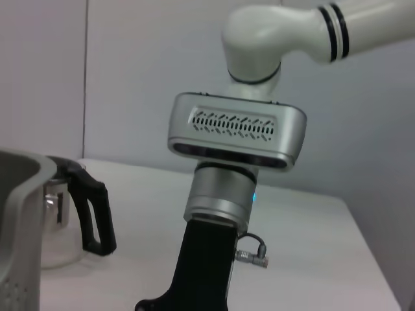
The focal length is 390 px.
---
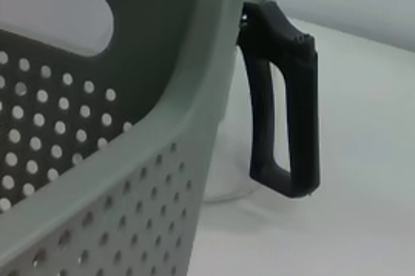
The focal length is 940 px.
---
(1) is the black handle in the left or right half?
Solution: Right.
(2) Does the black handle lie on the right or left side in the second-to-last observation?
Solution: Left.
